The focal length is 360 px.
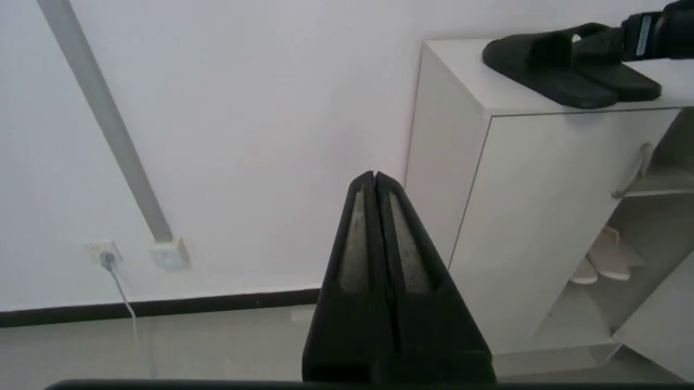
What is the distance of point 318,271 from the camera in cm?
83.0

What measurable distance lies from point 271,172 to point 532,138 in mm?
437

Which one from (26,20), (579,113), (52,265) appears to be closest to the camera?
(579,113)

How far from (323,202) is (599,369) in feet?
2.500

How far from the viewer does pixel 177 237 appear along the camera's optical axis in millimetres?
723

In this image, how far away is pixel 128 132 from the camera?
58.1 cm

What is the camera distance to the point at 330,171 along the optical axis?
0.666 metres

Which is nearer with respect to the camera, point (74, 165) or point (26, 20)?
point (26, 20)

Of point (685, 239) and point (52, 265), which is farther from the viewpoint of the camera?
point (52, 265)

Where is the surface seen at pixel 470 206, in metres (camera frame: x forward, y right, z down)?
(0.428, 0.153, 0.008)

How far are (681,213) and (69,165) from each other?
1.031 m

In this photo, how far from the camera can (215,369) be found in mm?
789

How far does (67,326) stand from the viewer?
83.7cm

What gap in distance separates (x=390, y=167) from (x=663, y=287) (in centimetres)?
52.4

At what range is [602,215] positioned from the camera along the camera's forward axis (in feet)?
1.558

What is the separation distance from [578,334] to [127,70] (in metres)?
0.993

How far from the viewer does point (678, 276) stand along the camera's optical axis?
590 millimetres

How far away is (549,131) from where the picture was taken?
14.74 inches

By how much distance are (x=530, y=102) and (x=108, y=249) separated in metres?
0.794

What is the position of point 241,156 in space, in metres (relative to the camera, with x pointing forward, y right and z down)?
(0.627, -0.182, -0.077)

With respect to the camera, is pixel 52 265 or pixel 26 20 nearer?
pixel 26 20

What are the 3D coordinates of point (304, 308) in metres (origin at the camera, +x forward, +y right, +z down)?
(0.894, -0.101, 0.275)

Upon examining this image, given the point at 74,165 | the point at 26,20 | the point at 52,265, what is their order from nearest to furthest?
the point at 26,20
the point at 74,165
the point at 52,265
